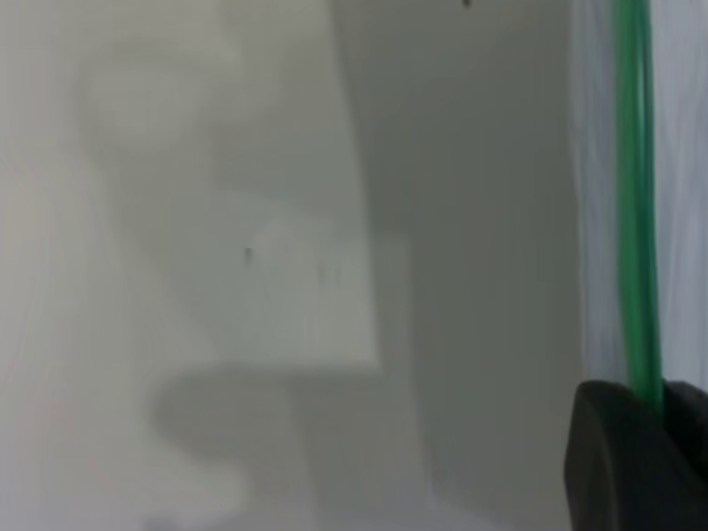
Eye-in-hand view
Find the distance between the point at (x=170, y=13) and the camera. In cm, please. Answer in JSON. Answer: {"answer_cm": 30.1}
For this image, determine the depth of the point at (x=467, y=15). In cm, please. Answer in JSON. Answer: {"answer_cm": 31.3}
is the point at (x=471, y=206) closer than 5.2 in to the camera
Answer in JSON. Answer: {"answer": false}
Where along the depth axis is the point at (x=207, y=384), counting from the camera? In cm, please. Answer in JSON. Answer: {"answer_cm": 28.0}
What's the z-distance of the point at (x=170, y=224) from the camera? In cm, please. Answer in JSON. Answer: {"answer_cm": 28.7}
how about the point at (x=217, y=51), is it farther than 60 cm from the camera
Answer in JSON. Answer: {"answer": false}
